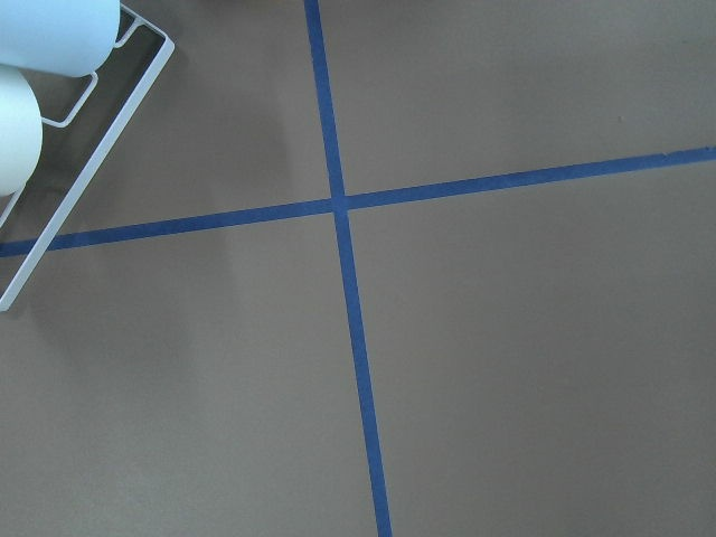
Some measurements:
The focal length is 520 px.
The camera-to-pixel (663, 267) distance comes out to 14.7 inches.
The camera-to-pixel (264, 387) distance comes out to 14.7 inches.
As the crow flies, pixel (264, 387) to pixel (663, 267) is 11.8 inches.
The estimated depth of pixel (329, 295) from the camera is 14.6 inches.
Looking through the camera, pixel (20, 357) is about 14.6 inches away.
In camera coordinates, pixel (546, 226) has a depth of 14.6 inches.
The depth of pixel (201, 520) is 14.8 inches.
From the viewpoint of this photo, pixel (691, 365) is 14.7 inches away.
